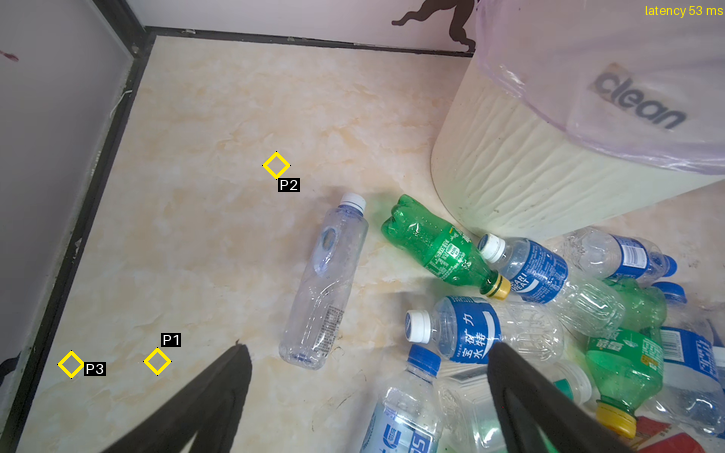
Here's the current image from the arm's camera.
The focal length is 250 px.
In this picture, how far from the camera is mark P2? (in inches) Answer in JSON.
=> {"value_in": 14.2}
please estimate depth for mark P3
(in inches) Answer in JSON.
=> {"value_in": 9.9}
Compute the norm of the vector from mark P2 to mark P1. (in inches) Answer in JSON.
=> {"value_in": 9.7}
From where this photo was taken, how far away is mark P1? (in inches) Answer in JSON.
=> {"value_in": 10.3}
